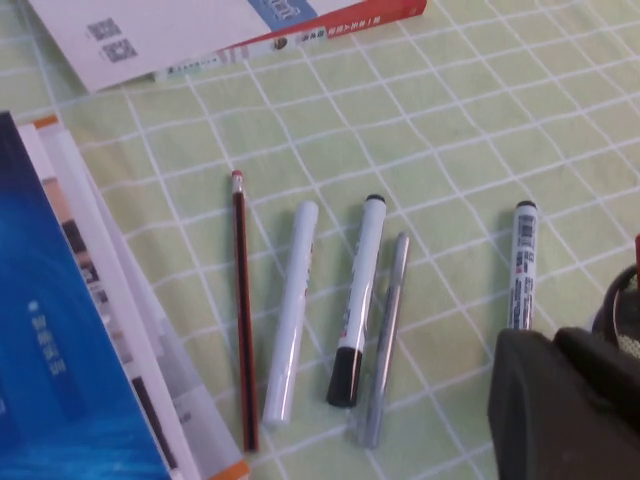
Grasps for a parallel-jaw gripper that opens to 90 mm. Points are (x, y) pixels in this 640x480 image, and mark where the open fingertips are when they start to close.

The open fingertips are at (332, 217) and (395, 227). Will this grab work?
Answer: No

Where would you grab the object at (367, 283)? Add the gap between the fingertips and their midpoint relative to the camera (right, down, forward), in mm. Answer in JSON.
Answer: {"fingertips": [[330, 288], [388, 302]], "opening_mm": 36, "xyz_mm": [28, 28, 367]}

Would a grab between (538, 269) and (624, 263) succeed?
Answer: No

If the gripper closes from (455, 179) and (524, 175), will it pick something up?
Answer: No

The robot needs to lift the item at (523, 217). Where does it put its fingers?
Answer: [[495, 233], [549, 244]]

